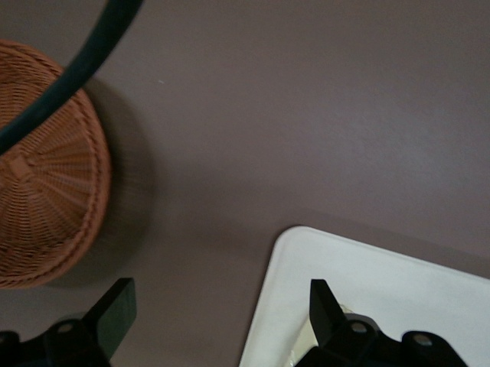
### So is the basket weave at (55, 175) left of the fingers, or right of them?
left

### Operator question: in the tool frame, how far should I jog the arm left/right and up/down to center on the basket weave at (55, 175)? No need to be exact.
left 23 cm, then up 3 cm

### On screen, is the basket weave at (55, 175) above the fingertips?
yes

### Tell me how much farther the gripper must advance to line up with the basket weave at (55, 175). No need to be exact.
22 cm

